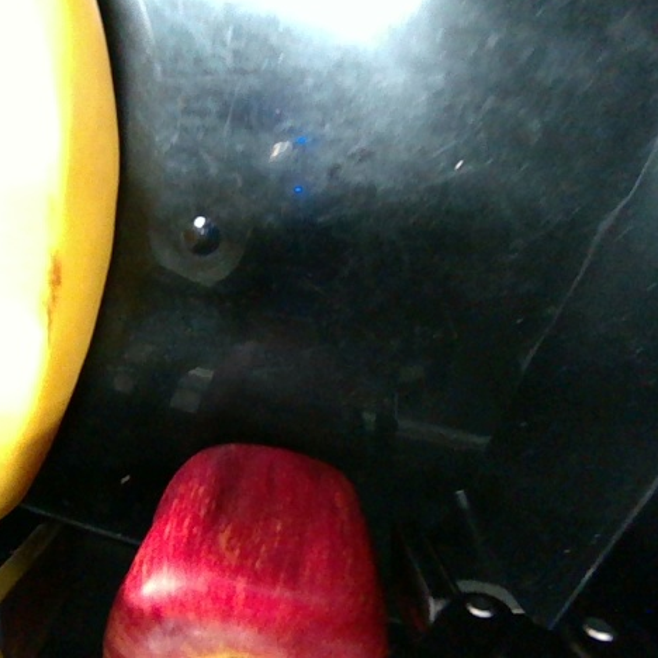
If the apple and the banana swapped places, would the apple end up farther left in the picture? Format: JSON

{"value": "yes"}

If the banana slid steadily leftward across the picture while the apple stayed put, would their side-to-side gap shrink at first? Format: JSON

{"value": "no"}

